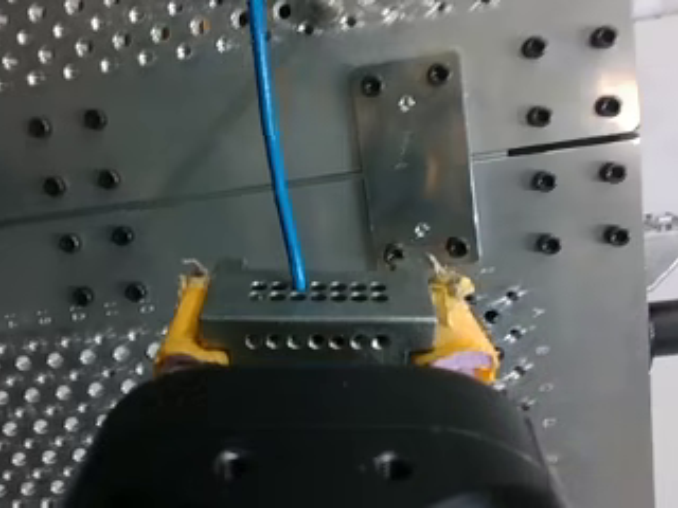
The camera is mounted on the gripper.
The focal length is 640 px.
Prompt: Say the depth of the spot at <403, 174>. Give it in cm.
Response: 32.7 cm

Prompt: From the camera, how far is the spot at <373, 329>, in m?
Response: 0.112 m

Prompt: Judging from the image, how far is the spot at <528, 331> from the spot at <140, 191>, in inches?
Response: 8.7 in

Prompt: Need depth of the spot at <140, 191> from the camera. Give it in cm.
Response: 34.8 cm

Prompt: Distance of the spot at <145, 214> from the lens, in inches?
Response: 13.7 in

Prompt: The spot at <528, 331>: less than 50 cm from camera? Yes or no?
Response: yes

